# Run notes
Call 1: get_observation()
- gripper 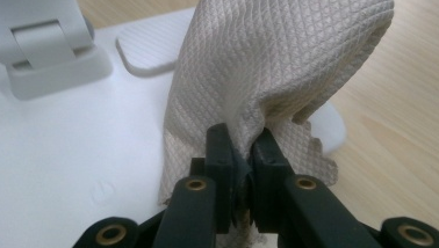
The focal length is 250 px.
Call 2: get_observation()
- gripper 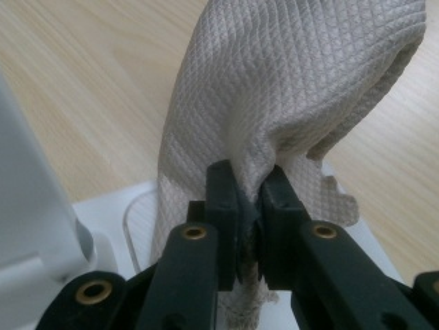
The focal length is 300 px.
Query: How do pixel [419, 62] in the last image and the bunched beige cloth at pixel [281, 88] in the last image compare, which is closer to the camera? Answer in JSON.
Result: {"answer": "bunched beige cloth at pixel [281, 88] in the last image"}
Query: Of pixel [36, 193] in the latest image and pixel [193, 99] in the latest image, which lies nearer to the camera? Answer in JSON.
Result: {"answer": "pixel [36, 193] in the latest image"}
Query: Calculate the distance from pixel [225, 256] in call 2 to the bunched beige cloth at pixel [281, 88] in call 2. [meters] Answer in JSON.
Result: {"answer_m": 0.047}
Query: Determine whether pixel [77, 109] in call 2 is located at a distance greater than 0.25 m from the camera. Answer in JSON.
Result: {"answer": false}
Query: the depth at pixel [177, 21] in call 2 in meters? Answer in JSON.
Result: {"answer_m": 0.222}
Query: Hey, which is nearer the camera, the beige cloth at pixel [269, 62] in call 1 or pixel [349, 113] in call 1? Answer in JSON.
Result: {"answer": "beige cloth at pixel [269, 62] in call 1"}
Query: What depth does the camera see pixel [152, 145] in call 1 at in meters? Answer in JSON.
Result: {"answer_m": 0.114}
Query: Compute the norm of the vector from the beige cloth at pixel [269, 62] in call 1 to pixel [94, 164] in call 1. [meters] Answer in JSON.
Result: {"answer_m": 0.087}
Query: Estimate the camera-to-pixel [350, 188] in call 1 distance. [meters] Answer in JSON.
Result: {"answer_m": 0.135}
